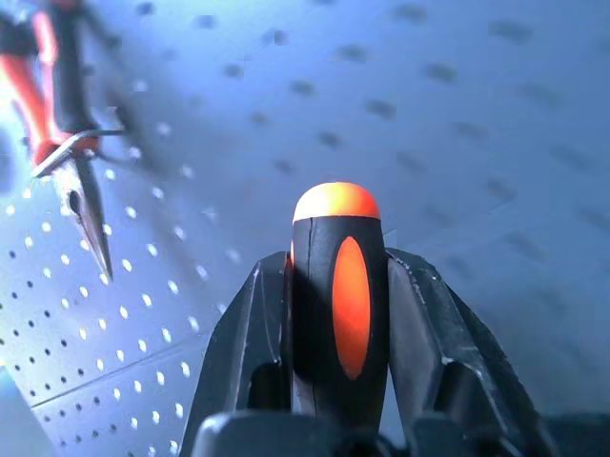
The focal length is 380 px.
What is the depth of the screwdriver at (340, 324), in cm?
8.5
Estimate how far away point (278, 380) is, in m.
0.064
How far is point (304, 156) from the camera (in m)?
0.154
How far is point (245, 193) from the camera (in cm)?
17.0
